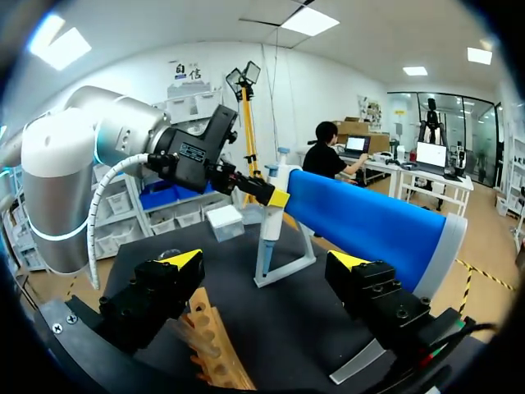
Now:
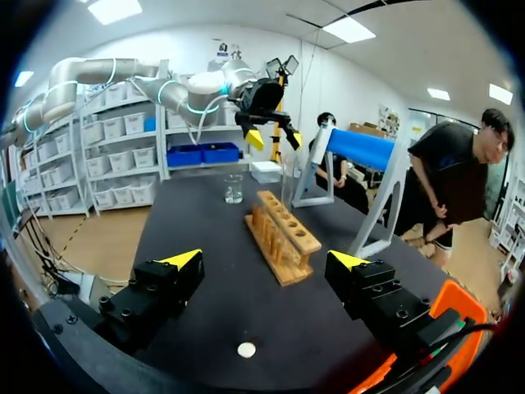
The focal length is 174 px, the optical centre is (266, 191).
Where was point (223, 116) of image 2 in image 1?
hidden
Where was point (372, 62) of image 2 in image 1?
[341, 53]
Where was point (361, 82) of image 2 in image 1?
[333, 76]
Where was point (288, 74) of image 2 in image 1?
[251, 83]
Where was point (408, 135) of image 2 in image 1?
[392, 120]
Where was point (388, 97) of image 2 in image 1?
[365, 85]
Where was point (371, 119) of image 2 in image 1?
[351, 112]
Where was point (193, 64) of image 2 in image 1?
[151, 93]
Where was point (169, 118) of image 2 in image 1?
hidden
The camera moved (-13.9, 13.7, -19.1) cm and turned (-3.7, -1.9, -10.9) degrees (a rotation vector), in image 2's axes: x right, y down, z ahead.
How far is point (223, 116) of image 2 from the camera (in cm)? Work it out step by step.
In image 1: hidden, so can't triangulate
Depth by eye ≈ 187.3 cm
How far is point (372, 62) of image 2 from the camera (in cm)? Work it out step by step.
In image 1: (341, 53)
Lens distortion: too large to triangulate
Depth by eye ≈ 228.4 cm
